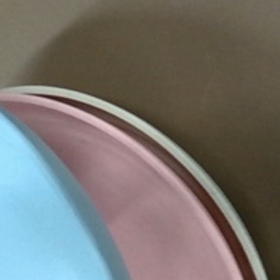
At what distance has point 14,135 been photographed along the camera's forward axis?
0.486 feet

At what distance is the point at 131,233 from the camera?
0.677ft

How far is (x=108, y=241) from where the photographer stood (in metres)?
0.140

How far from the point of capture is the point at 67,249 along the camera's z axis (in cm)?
17.6
